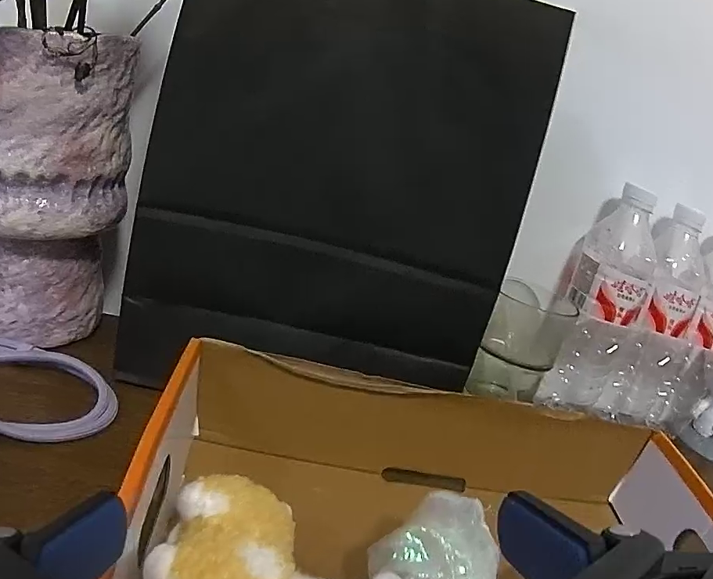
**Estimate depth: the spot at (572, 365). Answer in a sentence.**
Seen from the camera, the spot at (572, 365) lies at a depth of 20.2 inches.

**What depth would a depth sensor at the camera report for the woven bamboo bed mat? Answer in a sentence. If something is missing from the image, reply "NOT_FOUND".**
NOT_FOUND

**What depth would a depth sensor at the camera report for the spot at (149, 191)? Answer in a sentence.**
Along the camera's viewing axis, the spot at (149, 191) is 14.4 inches out.

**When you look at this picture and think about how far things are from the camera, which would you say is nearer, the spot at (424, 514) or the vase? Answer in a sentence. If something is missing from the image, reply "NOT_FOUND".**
Between the spot at (424, 514) and the vase, the lens is nearest to the spot at (424, 514).

